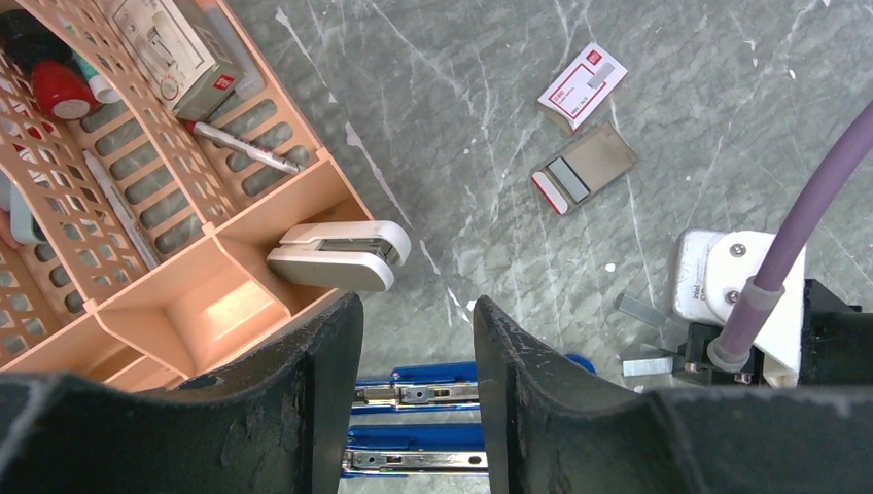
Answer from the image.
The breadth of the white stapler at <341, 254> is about 44mm.
